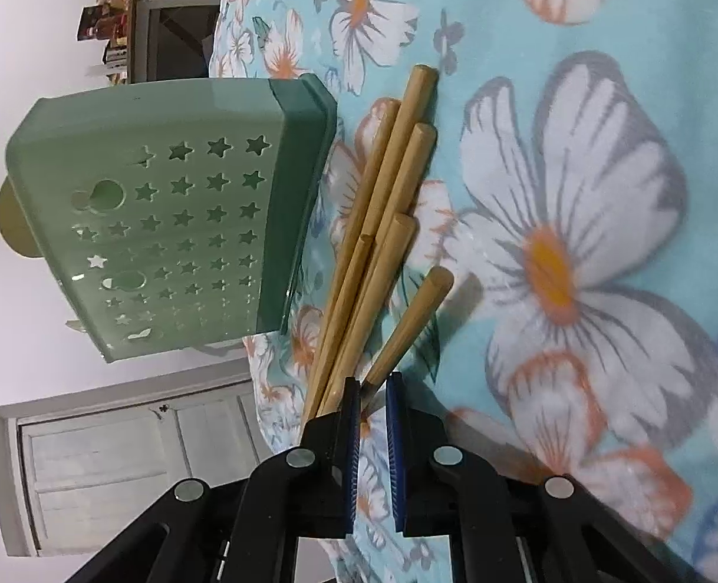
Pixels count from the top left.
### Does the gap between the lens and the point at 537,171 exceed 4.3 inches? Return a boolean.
False

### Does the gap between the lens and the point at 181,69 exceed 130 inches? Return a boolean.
False

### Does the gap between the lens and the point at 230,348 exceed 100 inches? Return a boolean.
False

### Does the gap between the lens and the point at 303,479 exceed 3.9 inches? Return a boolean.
False

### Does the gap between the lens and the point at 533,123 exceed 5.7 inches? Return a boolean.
False

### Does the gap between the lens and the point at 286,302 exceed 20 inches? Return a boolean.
False

